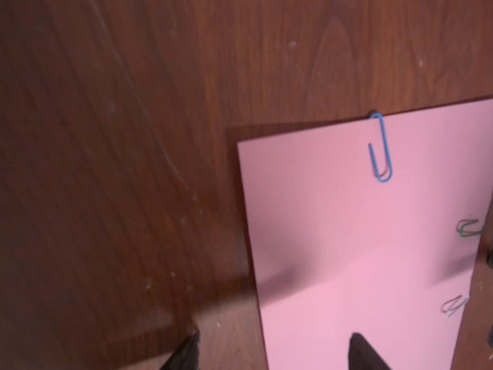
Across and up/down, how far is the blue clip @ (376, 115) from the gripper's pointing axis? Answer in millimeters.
41 right, then 73 up
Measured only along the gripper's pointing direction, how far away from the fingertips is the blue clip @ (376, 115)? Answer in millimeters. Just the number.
43
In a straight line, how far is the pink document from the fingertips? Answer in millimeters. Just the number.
58
